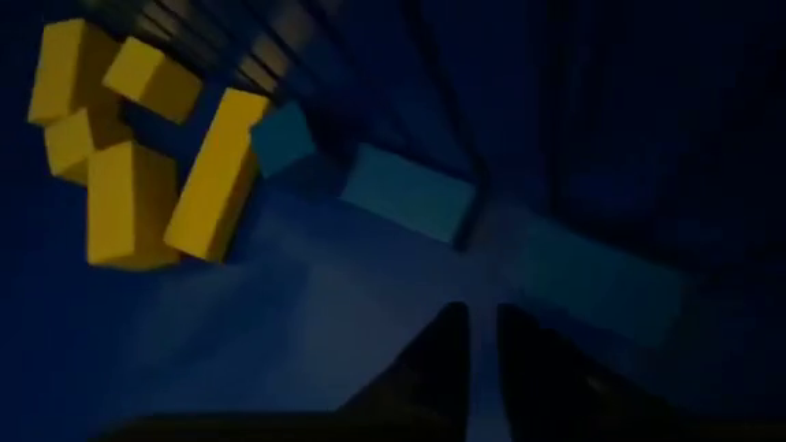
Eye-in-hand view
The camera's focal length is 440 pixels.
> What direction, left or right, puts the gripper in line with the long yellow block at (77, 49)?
Hmm, left.
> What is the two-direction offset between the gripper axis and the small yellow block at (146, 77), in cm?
It's 17.1 centimeters left and 5.9 centimeters up in the gripper's frame.
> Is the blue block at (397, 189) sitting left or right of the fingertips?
Easy: left.
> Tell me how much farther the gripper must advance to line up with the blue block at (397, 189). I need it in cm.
That'd be 10.5 centimeters.
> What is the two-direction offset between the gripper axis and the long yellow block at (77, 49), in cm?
To line the gripper up with the long yellow block at (77, 49) in its own frame, it should move 22.3 centimeters left and 7.4 centimeters up.
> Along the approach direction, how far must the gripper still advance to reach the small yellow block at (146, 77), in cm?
Approx. 16.0 centimeters.
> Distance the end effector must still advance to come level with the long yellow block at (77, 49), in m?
Roughly 0.183 meters ahead of the tips.
